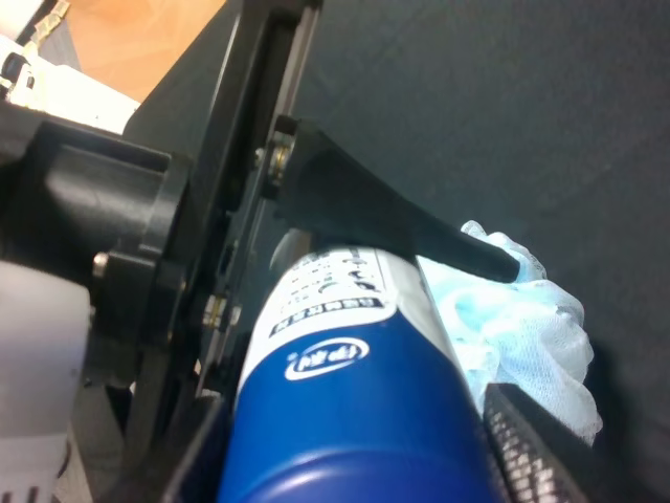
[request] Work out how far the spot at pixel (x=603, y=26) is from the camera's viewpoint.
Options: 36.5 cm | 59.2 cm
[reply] 36.5 cm
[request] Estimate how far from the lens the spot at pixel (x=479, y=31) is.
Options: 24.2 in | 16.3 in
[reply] 16.3 in
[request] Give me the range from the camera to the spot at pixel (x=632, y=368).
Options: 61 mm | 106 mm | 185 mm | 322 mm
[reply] 322 mm
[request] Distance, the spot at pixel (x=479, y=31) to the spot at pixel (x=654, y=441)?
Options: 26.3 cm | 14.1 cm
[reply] 26.3 cm
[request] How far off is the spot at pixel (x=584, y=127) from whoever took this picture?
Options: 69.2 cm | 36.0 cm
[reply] 36.0 cm
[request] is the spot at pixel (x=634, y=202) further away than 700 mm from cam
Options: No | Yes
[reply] No
